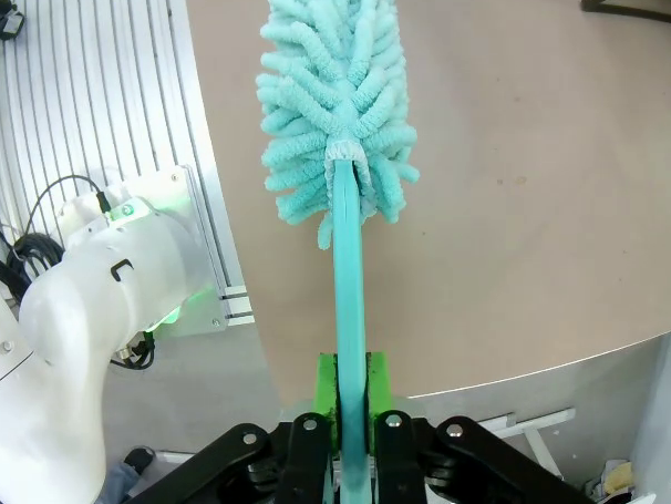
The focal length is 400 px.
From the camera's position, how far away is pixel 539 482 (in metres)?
0.073

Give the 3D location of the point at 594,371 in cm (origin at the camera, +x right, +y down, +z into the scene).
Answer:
(106.6, 48.4, 134.6)

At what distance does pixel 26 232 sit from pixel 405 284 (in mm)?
615

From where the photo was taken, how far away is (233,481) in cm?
9.1

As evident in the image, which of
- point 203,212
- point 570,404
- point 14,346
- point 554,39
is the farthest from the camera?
point 570,404

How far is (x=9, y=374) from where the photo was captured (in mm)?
202

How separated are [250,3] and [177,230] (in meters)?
0.303

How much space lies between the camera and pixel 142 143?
1.608 ft

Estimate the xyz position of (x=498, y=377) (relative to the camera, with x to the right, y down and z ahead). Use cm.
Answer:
(18.8, 14.3, 41.6)

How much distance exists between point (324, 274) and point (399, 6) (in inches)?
10.51

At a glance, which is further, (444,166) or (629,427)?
(629,427)

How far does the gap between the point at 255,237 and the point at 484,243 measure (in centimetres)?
22.4

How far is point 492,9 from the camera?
310 millimetres

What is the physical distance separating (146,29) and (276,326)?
0.434 m

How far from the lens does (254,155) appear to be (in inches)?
14.07

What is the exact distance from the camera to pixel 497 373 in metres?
0.414

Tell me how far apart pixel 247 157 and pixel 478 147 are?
0.217 m

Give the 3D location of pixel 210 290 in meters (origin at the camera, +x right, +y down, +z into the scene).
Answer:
(-0.174, 0.054, 0.538)

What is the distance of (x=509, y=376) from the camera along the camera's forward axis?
1.363 feet

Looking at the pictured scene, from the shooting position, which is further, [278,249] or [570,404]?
[570,404]

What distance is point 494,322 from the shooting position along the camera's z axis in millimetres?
396

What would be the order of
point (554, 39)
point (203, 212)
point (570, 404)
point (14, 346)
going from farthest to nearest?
point (570, 404) → point (203, 212) → point (554, 39) → point (14, 346)

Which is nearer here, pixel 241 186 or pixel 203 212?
pixel 241 186
